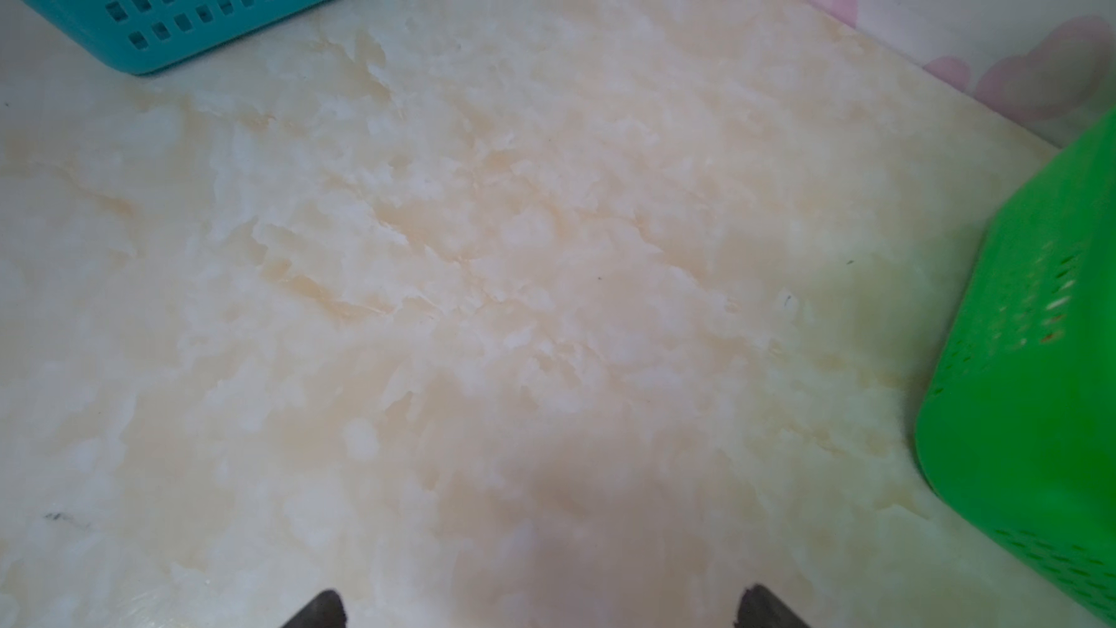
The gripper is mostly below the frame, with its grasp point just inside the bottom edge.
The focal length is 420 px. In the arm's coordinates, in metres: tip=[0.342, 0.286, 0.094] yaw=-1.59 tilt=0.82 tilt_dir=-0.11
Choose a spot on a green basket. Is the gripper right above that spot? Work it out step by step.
Green basket: pixel (1030, 411)
Where the gripper would land: (515, 579)
Offset right in the picture ≈ 0.171 m
Offset up in the picture ≈ 0.052 m
Picture right, in the arm's axes = (cos(yaw), sin(yaw)) = (cos(-1.59), sin(-1.59)) = (-0.019, -1.000)
Picture up, in the arm's axes = (-sin(yaw), cos(yaw)) = (1.000, -0.019)
Move = offset right × picture right + offset up × picture up = 0.171 × (-0.019, -1.000) + 0.052 × (1.000, -0.019) = (0.049, -0.172) m
Target = tip + move = (0.342, 0.286) + (0.049, -0.172) = (0.391, 0.114) m
Distance to move = √(0.049² + (-0.172)²) = 0.179 m
Lined up (within 0.02 m)? 0.179 ≥ 0.02, so no
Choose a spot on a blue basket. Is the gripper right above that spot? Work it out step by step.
Blue basket: pixel (139, 35)
Where the gripper would land: (515, 579)
Offset right in the picture ≈ -0.182 m
Offset up in the picture ≈ 0.223 m
Picture right, in the arm's axes = (cos(yaw), sin(yaw)) = (cos(-1.59), sin(-1.59)) = (-0.019, -1.000)
Picture up, in the arm's axes = (-sin(yaw), cos(yaw)) = (1.000, -0.019)
Move = offset right × picture right + offset up × picture up = -0.182 × (-0.019, -1.000) + 0.223 × (1.000, -0.019) = (0.226, 0.178) m
Target = tip + move = (0.342, 0.286) + (0.226, 0.178) = (0.568, 0.464) m
Distance to move = √(0.226² + 0.178²) = 0.288 m
Lined up (within 0.02 m)? 0.288 ≥ 0.02, so no
